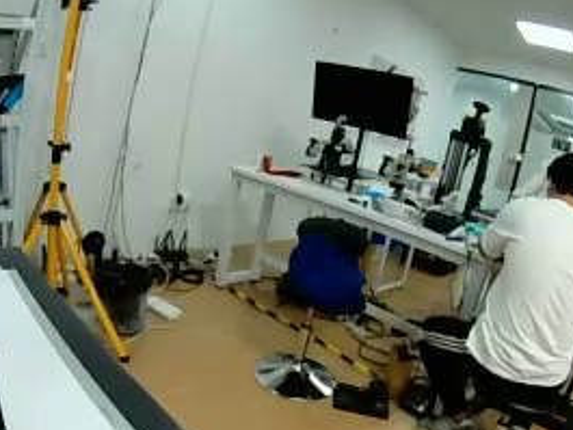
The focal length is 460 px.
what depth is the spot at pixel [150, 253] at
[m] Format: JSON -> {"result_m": 3.01}
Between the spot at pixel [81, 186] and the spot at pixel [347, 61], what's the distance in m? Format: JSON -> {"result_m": 2.61}
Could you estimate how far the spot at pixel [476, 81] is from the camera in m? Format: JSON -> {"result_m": 5.52}
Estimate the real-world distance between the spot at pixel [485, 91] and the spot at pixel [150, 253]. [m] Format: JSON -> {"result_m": 4.69}
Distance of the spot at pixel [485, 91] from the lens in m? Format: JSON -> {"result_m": 5.46}
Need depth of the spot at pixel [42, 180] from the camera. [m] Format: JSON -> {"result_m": 2.27}
